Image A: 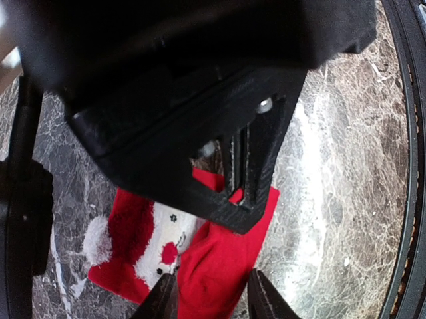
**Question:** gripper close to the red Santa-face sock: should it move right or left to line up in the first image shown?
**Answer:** Left

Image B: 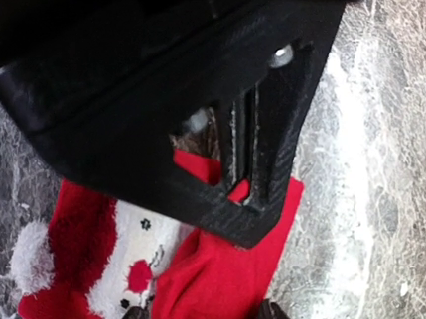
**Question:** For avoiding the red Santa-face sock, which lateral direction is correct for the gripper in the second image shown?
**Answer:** Right

